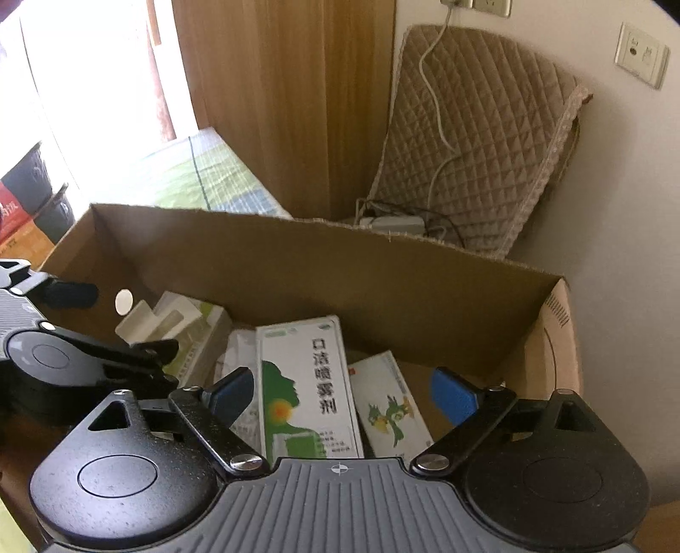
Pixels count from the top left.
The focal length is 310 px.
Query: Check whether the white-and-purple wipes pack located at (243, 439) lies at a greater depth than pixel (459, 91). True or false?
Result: Not visible.
